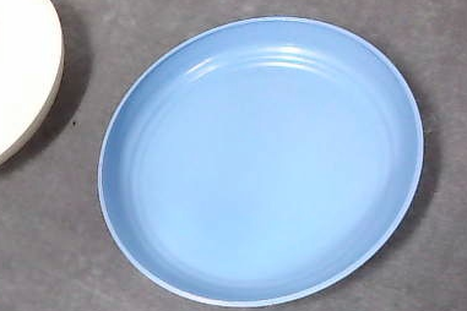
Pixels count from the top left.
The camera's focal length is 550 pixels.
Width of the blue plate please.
Approx. 19.5 cm.
